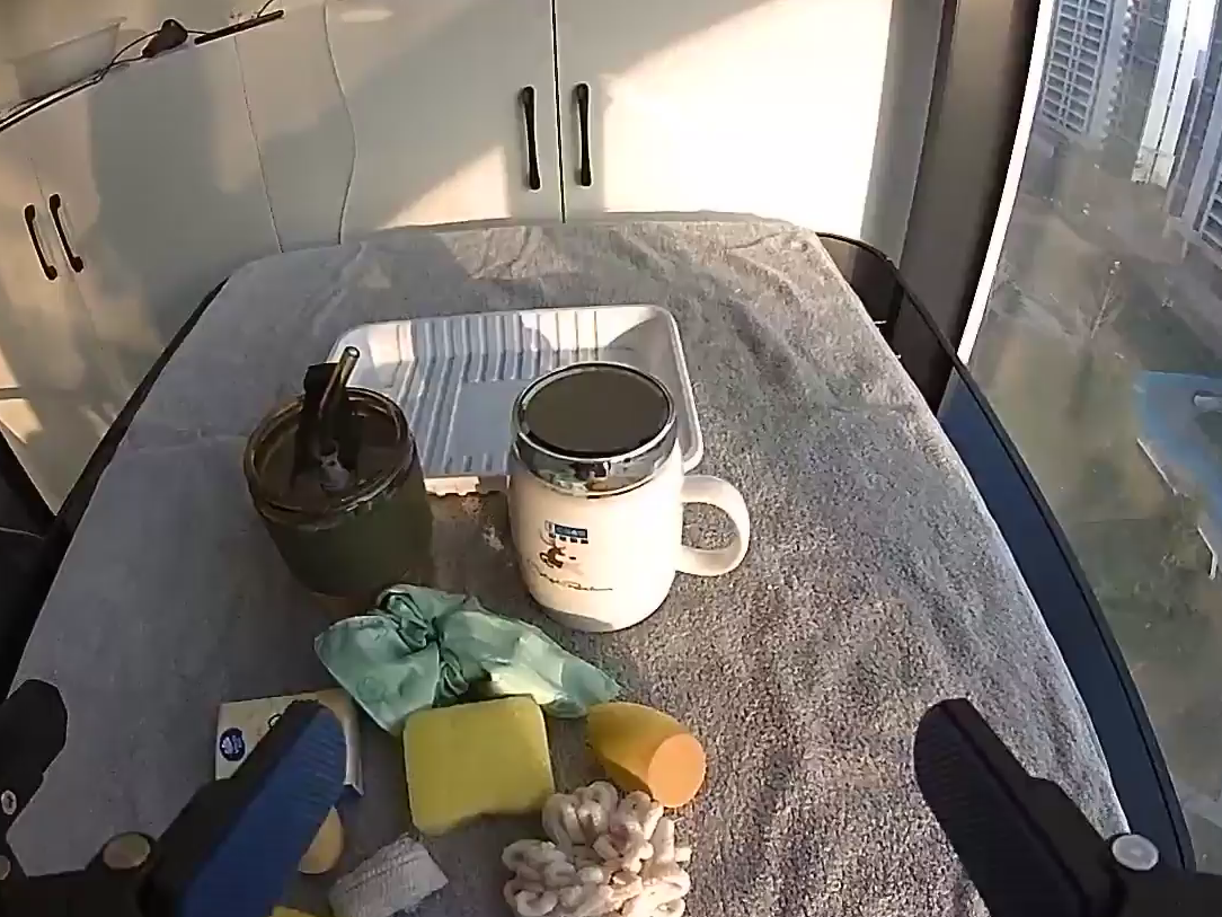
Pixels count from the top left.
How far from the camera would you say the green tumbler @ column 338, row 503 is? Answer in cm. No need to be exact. about 30 cm
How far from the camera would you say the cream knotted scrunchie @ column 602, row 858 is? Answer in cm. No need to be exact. about 27 cm
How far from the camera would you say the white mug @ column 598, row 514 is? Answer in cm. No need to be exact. about 31 cm
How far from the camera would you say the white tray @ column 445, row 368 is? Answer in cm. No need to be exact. about 54 cm
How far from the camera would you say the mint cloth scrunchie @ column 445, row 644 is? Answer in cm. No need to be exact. about 32 cm
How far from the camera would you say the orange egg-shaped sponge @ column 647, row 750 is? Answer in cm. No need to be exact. about 29 cm
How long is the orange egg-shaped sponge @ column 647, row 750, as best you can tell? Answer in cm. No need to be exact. about 6 cm
